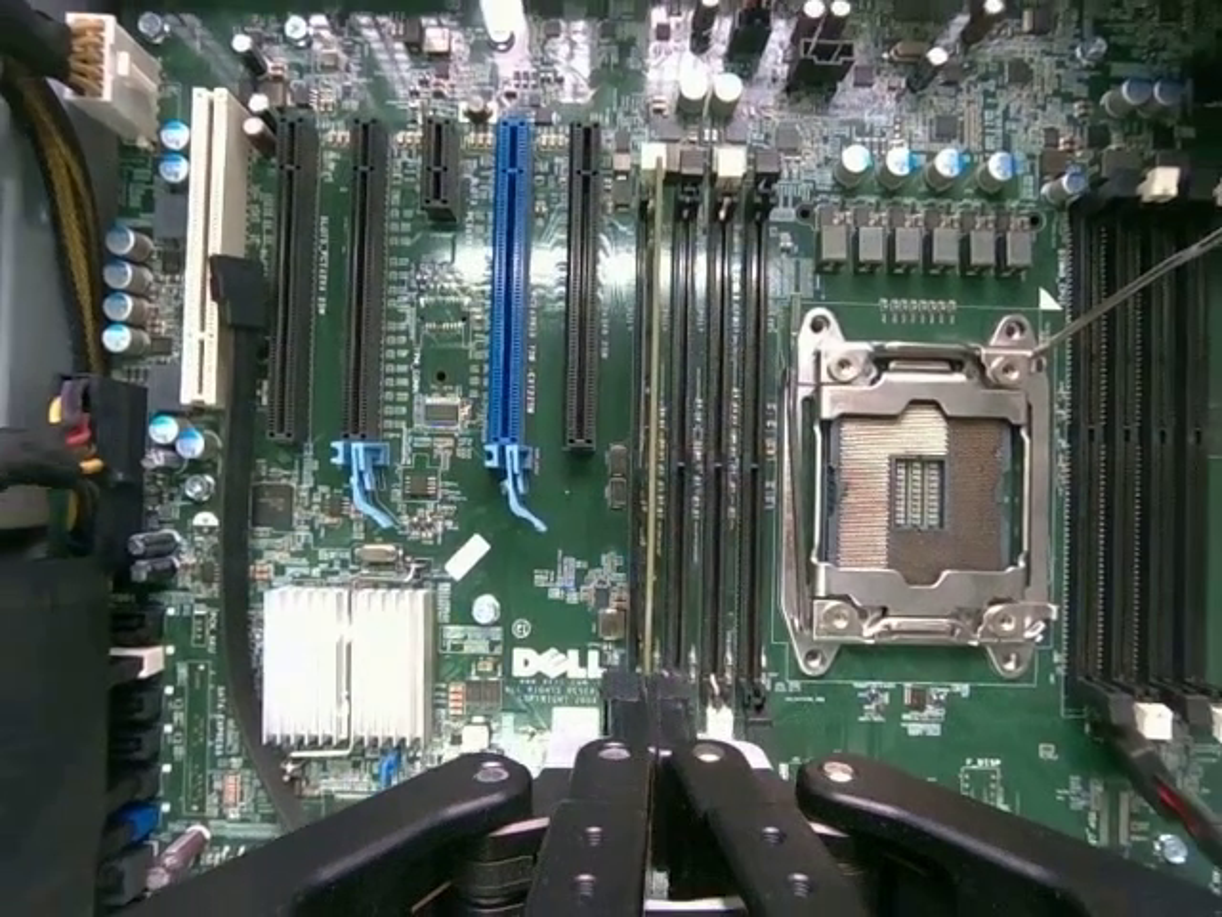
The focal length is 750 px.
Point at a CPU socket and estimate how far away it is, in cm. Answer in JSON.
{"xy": [913, 444], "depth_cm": 21.0}
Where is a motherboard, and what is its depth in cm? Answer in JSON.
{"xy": [652, 363], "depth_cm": 21.1}
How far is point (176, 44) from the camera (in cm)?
21.5
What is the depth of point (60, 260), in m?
0.203
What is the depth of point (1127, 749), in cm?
19.3
